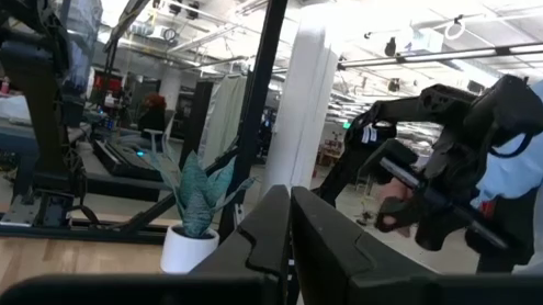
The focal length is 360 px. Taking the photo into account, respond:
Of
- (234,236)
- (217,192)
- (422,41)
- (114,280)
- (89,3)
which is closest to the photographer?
(114,280)

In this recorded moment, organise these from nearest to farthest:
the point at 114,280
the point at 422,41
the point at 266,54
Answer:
the point at 114,280 < the point at 266,54 < the point at 422,41

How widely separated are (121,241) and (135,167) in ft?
1.148

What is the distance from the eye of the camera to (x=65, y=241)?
0.620 metres

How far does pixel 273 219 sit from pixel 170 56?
16.342 ft

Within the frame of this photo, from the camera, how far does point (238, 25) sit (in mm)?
4658

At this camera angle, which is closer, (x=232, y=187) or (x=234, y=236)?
(x=234, y=236)

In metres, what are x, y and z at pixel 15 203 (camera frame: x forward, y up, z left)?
(0.681, -0.101, 0.506)

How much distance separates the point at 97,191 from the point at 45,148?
0.334 m

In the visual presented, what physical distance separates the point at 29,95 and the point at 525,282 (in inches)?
24.36

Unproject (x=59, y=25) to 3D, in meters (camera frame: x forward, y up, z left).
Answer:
(0.466, 0.174, 0.291)

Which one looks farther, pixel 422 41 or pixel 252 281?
pixel 422 41

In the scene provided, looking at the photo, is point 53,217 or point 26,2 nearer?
point 26,2

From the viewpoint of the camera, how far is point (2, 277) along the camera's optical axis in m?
0.479

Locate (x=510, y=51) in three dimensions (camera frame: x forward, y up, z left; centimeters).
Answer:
(408.2, 116.0, -272.6)

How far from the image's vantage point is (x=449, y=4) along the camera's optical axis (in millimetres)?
3703

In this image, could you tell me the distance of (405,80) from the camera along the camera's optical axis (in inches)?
190.64

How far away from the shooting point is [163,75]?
15.285ft

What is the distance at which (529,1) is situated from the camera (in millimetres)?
3385

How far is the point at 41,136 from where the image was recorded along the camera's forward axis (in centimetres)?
56.6

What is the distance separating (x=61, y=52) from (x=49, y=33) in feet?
0.131

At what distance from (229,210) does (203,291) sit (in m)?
0.754

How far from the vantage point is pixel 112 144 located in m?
1.255
